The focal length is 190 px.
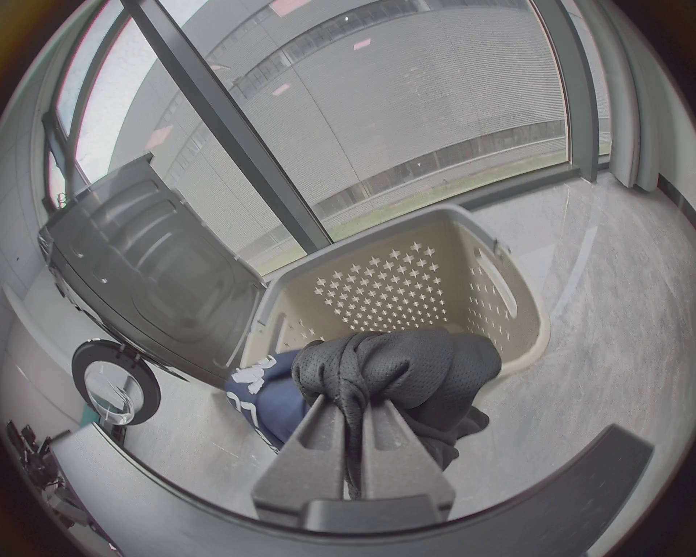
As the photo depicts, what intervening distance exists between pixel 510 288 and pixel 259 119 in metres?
0.969

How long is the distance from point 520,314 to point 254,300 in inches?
26.90

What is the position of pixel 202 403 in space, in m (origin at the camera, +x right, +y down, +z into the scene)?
(-0.804, 0.689, 0.750)

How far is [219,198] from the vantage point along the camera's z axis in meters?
0.838

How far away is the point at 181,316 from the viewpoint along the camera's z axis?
0.374 meters

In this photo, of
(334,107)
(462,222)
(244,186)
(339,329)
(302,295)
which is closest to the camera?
(462,222)

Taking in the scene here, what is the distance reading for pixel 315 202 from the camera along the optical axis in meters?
0.880

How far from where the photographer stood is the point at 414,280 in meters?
0.378

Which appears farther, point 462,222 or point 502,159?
point 502,159

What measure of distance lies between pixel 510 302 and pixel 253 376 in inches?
12.98

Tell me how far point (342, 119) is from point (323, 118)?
7.4 centimetres

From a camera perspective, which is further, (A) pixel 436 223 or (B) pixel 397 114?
(B) pixel 397 114

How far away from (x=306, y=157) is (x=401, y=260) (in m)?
0.681

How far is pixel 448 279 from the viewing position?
1.169 feet

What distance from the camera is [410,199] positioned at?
84.6 centimetres

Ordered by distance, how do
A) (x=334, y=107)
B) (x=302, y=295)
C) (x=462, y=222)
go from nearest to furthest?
(x=462, y=222)
(x=302, y=295)
(x=334, y=107)

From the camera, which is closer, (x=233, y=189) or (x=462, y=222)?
(x=462, y=222)

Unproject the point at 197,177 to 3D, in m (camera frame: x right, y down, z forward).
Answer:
(-0.787, -0.524, 0.742)

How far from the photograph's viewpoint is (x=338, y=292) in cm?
41.4

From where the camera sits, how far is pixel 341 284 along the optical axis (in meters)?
0.398

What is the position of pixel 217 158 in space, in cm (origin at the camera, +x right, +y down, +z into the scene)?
(-61.6, -56.6, 68.4)

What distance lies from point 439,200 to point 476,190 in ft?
0.629

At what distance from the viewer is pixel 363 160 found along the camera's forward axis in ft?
2.396
